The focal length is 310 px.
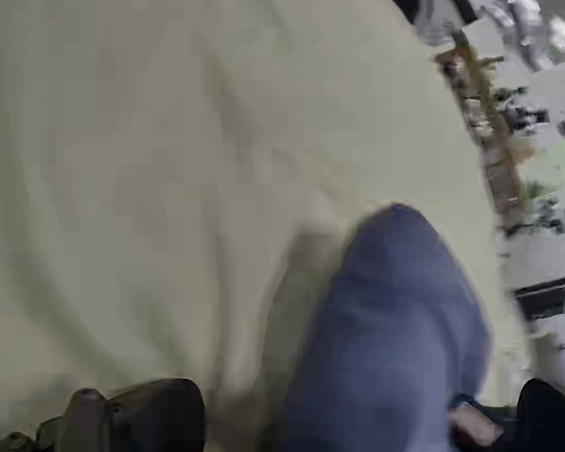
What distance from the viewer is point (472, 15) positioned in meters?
1.00

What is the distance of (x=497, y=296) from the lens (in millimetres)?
584

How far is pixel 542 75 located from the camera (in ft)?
14.29

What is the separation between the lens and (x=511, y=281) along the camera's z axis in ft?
13.79

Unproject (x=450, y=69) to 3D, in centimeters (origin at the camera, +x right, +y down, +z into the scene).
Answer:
(328.1, -330.9, 513.1)

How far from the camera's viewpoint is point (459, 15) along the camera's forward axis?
1.02m

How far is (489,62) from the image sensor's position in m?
4.74

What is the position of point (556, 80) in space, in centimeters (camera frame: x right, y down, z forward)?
(540.8, -320.2, 409.1)

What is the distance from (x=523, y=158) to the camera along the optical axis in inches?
81.16

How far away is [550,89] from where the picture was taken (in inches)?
164.11

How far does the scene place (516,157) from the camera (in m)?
2.07
